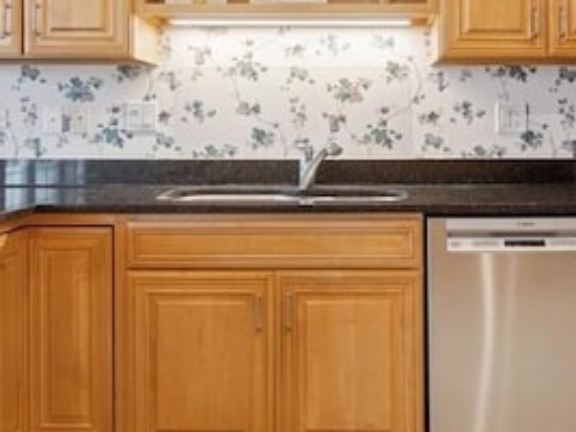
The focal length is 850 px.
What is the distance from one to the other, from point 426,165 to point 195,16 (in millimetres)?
993

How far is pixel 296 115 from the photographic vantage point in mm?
3167

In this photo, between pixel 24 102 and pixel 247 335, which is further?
pixel 24 102

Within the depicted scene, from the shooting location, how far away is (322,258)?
8.44 ft

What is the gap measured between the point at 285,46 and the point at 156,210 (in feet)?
2.95

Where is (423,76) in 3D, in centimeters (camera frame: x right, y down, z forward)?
(51, -52, 310)

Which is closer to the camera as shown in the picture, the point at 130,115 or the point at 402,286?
the point at 402,286

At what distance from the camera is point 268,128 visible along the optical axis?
3.18 metres

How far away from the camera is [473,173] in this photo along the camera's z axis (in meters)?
3.11

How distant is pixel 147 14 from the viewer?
2866mm

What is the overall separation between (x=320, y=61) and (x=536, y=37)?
2.70 feet

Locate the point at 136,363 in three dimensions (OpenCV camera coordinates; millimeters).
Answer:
(-441, 432, 2663)

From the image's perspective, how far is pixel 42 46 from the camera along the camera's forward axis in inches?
113

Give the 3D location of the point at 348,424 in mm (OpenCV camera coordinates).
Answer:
(187, 615, 2612)

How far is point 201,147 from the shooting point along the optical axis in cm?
322

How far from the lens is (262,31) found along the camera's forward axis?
10.3ft

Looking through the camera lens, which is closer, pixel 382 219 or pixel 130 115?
pixel 382 219

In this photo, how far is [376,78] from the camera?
312 centimetres

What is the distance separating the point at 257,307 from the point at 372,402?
1.46ft

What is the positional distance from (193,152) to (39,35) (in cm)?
68

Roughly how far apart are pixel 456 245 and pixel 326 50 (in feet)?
3.27
